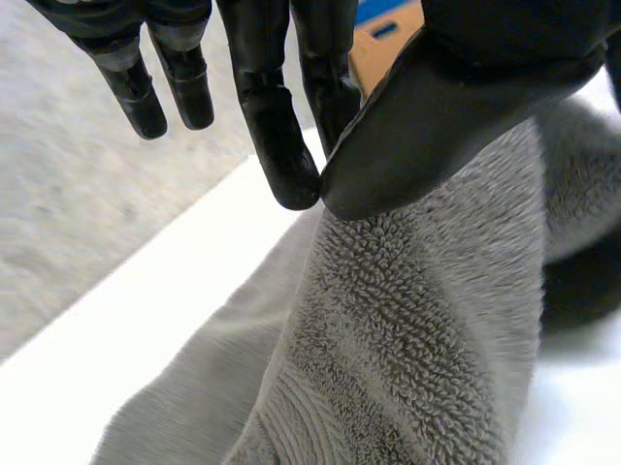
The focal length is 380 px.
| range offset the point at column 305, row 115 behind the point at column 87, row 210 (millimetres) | 482 |
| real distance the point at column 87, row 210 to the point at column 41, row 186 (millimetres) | 78 |
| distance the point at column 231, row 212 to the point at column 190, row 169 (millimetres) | 241 |
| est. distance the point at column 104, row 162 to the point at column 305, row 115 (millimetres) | 625 |
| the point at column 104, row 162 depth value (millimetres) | 692 |
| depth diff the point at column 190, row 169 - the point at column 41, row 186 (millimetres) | 222 |
